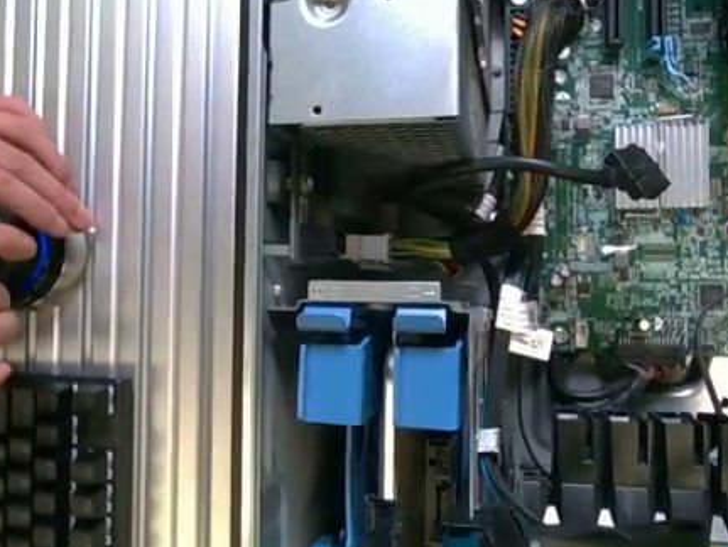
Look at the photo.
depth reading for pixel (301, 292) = 10.3 in
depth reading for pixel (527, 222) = 10.9 in
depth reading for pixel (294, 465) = 10.1 in
